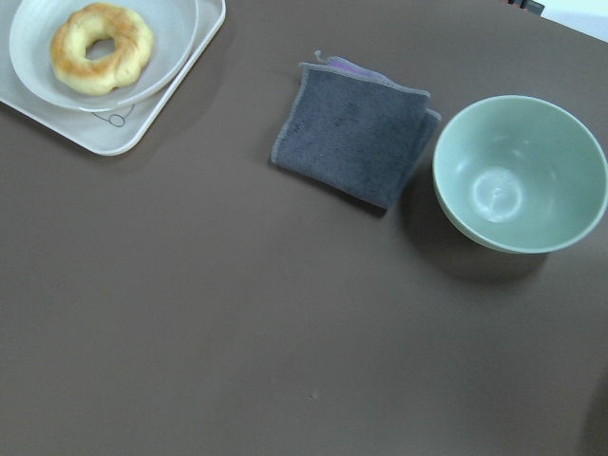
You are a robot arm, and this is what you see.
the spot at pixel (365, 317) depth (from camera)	14.7 inches
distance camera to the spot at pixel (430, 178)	16.0 inches
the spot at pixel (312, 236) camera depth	15.7 inches
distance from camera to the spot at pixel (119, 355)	14.9 inches
